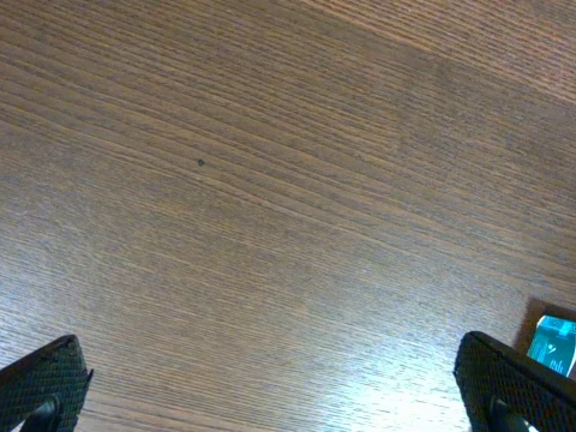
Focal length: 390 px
* **viewer distance to the surface at (x=313, y=237):** 221 millimetres
* **viewer distance to the surface at (x=372, y=408):** 248 millimetres
* **viewer distance to the surface at (x=558, y=155):** 219 millimetres
